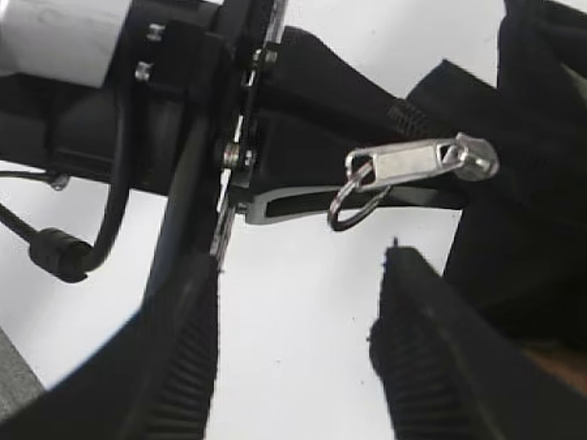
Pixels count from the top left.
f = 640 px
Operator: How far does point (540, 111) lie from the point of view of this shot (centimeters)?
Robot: 15.6 cm
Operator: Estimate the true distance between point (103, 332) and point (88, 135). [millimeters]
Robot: 267 mm
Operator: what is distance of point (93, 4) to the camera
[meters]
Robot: 0.116 m
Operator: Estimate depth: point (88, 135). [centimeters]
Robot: 16.7 cm
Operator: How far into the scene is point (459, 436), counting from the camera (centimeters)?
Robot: 7.3 cm
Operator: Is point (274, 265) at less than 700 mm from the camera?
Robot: Yes
